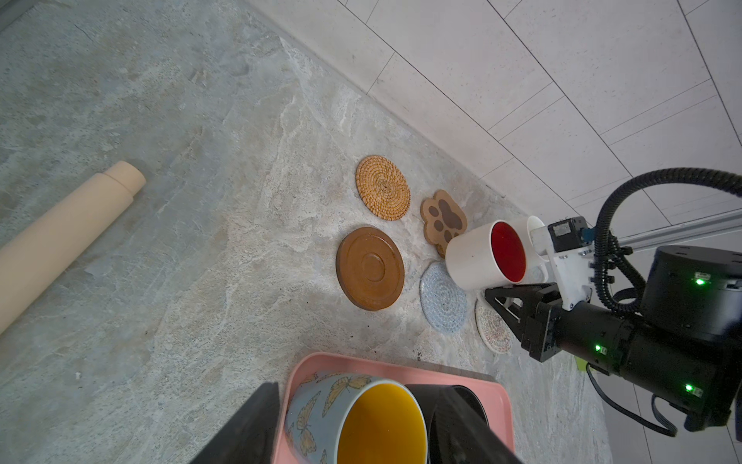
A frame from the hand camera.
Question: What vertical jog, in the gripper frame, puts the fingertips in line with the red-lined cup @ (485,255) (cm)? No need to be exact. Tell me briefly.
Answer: Go 8 cm down.

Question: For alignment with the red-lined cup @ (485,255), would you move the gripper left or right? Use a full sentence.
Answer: Relative to my fingers, the red-lined cup @ (485,255) is on my right.

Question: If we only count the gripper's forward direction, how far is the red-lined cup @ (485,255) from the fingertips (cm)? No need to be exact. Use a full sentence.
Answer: The approach depth from the fingertips to the red-lined cup @ (485,255) is about 25 cm.

